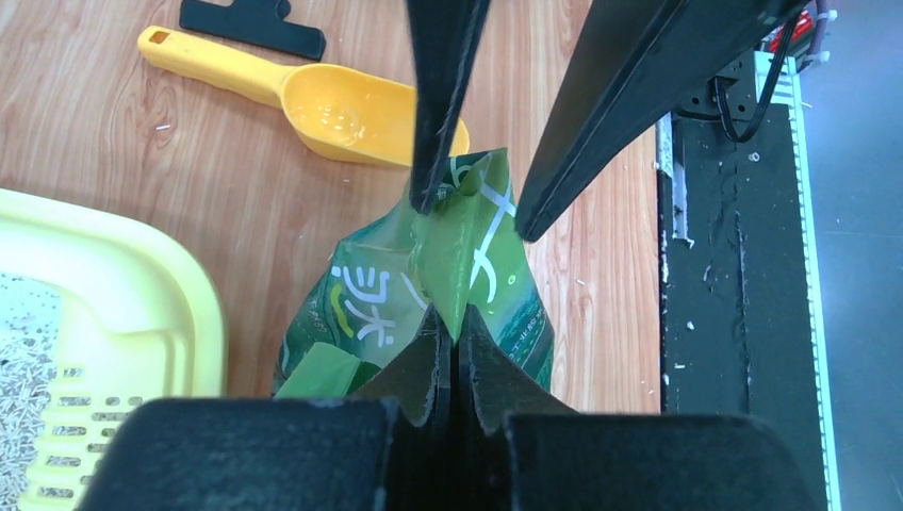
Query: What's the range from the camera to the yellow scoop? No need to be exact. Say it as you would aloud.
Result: Thirty-one centimetres.
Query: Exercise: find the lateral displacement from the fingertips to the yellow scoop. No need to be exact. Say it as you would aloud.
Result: Eight centimetres left.
